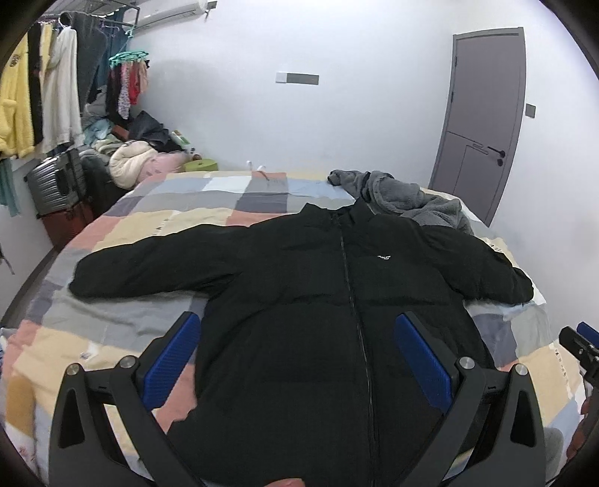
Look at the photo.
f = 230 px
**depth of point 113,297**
around 38.1 cm

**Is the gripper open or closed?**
The gripper is open.

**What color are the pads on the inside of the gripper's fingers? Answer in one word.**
Blue

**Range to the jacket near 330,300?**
around 41.7 cm

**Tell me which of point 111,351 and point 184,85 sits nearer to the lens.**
point 111,351

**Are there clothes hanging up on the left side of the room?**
Yes, several clothes are hanging on the left.

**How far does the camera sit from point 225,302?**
around 40.6 cm

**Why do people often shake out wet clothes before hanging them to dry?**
To reduce wrinkles

